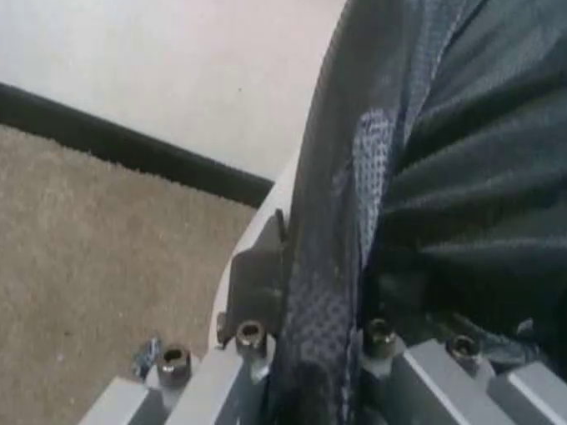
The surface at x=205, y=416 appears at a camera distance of 0.08 m.
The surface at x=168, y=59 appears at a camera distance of 0.49 m.
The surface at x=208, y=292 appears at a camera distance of 0.58 m.
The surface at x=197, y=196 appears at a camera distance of 0.63 m.
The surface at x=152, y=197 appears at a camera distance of 0.59 m.
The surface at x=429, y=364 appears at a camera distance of 0.09 m.
